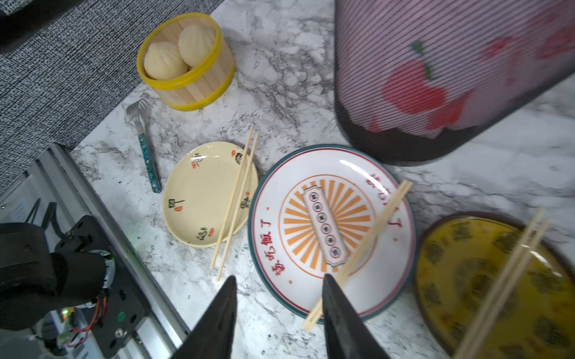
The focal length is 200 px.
Query: Would you say pixel 190,106 lies more than 21 cm from where the camera is?
Result: Yes
Query: How far back from the lens is pixel 100,311?
Result: ~27.0 cm
Query: ok so pixel 129,296 and pixel 476,77, which one is further away from the camera in this shot
Result: Pixel 129,296
Query: Could you estimate how far pixel 279,128 is from the camera?
Result: ~33.9 cm
Query: between pixel 362,45 and pixel 395,281 which is further from camera
Result: Pixel 395,281
Query: Work out how far pixel 476,77 is from pixel 279,128.
Result: ~24.2 cm
Query: How far are pixel 190,106 and pixel 395,281 from each other?
Result: ~40.5 cm
